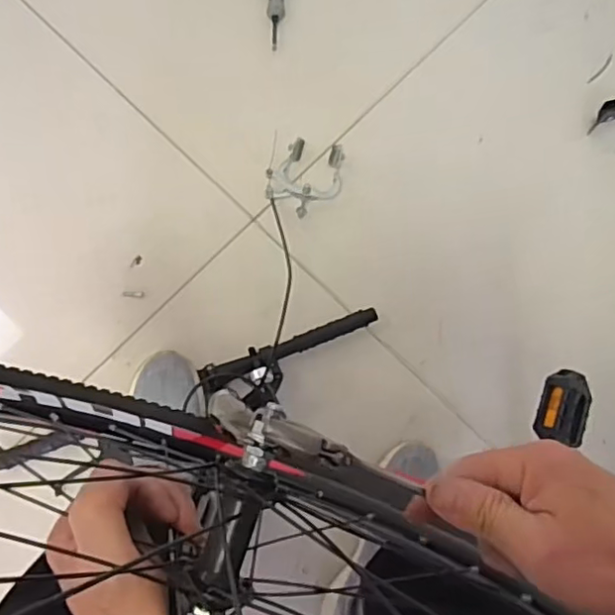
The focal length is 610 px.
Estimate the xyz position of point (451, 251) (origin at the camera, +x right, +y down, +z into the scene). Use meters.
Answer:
(0.224, -0.088, 0.955)

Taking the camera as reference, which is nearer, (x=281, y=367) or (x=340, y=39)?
(x=281, y=367)

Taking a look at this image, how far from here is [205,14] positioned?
3.206ft

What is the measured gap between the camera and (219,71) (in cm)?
98.1

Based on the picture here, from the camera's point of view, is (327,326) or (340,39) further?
(340,39)

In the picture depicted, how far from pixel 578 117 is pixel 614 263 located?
0.815ft

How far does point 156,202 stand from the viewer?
930 millimetres

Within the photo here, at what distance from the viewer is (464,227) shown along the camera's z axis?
966mm

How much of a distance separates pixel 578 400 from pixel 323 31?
691 mm

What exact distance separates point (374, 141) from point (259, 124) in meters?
0.19

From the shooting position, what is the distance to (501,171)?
987 mm

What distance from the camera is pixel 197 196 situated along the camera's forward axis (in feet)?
3.07

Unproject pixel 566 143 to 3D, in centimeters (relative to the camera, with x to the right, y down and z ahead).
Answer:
(41.9, -26.5, 99.3)

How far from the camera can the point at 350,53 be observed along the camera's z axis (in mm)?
993

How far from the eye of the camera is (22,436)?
0.38 meters

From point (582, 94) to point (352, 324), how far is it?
21.94 inches

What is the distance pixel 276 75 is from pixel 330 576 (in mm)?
767

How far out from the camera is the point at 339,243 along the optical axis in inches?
37.00

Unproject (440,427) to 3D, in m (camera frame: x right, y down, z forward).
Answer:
(0.201, 0.183, 0.923)

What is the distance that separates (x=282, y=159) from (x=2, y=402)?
0.62 metres

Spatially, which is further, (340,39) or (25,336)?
(340,39)
